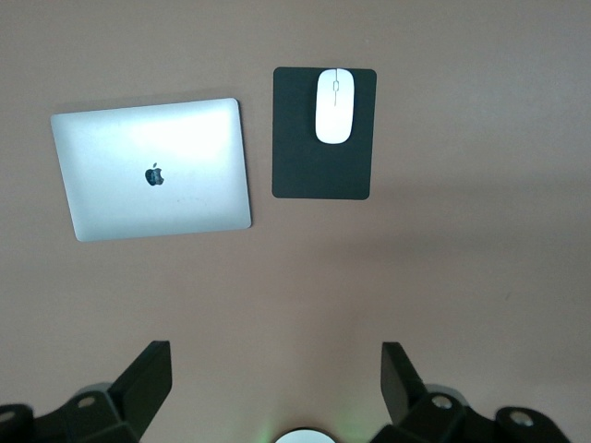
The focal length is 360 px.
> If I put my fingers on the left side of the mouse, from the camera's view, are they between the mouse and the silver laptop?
Yes
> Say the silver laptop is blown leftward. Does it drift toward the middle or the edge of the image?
The edge
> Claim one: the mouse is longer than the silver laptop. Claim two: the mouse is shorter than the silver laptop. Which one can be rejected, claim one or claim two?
Claim one
